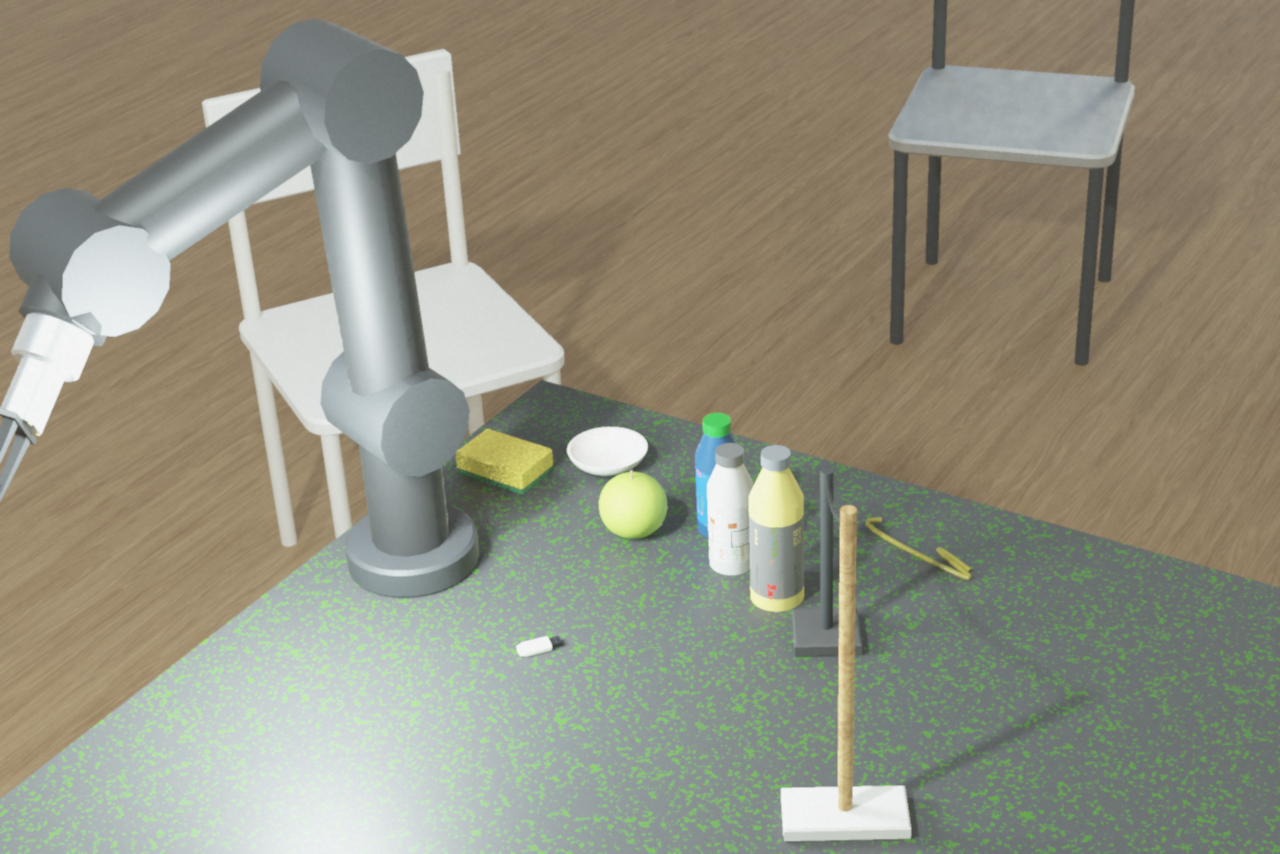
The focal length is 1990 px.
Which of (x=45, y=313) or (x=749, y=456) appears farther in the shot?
(x=749, y=456)

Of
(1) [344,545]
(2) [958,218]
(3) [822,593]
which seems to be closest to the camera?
(3) [822,593]

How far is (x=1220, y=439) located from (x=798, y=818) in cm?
222.3

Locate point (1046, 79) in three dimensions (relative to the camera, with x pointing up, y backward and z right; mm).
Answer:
(721, -4139, 844)

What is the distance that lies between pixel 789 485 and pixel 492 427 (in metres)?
0.531

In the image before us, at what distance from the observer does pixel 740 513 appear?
6.910 feet

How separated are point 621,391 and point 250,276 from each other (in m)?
0.949

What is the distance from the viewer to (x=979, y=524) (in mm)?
2207

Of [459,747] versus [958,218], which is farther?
[958,218]

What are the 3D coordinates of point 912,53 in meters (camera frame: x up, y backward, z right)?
(1.045, -5.577, 0.762)

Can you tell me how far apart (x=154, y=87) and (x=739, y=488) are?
155.37 inches

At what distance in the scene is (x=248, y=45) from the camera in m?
5.873

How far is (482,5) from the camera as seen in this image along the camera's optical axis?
239.58 inches

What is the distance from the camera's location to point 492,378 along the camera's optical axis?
3.170 metres

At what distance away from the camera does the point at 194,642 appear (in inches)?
132.50

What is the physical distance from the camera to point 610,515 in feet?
7.156

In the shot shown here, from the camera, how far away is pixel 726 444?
210.3cm
